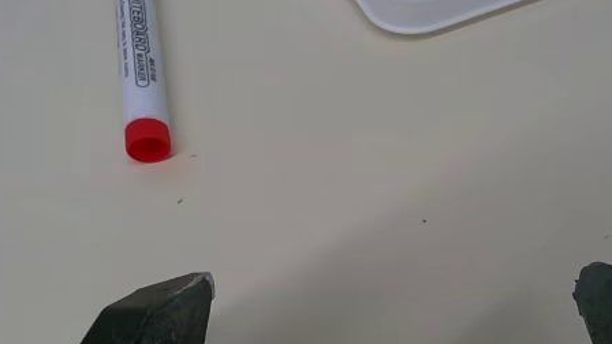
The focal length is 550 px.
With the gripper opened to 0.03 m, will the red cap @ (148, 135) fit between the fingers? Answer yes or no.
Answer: Yes
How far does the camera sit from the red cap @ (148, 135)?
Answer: 0.17 m
